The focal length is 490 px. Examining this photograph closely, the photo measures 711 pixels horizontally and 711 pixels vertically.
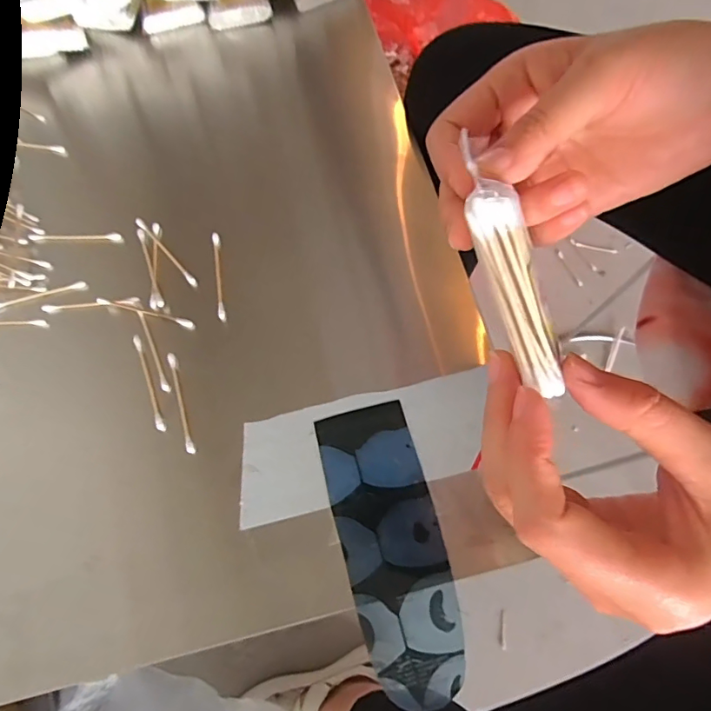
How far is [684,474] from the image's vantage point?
6.23 inches

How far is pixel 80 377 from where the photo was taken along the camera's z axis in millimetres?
346

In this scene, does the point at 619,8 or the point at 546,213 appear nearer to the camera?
the point at 546,213

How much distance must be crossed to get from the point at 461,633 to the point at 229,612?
5.44 inches

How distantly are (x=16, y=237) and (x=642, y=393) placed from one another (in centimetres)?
42.8

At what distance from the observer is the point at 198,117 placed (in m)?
0.512

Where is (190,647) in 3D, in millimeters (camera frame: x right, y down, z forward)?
(-95, 169, 280)

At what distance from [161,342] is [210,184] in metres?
0.262

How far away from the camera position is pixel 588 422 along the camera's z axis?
0.746 meters

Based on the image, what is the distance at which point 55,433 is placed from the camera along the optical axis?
335 mm

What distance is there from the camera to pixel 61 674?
10.86 inches

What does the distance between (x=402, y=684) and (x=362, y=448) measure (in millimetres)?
136

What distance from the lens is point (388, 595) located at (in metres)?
0.290

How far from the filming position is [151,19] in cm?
44.1

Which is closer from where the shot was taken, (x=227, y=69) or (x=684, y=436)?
(x=684, y=436)

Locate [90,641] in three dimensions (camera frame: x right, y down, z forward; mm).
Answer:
(-153, 166, 281)

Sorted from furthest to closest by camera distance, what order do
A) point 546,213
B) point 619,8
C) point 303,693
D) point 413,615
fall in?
point 619,8, point 303,693, point 413,615, point 546,213

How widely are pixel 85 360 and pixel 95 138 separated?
0.870 ft

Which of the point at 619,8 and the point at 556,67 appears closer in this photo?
the point at 556,67

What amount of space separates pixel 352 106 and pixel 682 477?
500 mm

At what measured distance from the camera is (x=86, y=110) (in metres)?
0.472

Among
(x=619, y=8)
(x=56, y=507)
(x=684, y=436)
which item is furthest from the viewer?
(x=619, y=8)

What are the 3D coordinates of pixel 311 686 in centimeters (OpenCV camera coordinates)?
(-5.5, 41.3, 60.5)
